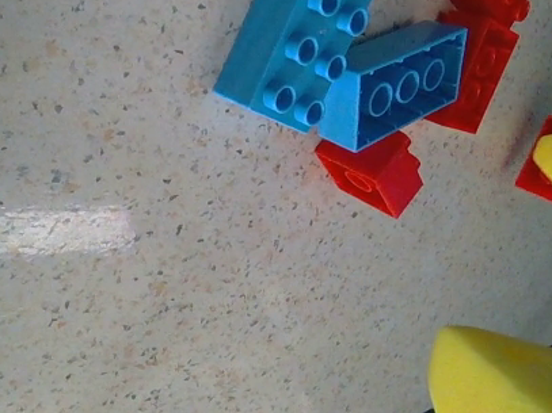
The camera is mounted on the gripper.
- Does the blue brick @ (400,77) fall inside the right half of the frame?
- yes
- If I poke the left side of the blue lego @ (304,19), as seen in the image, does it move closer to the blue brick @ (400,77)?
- yes
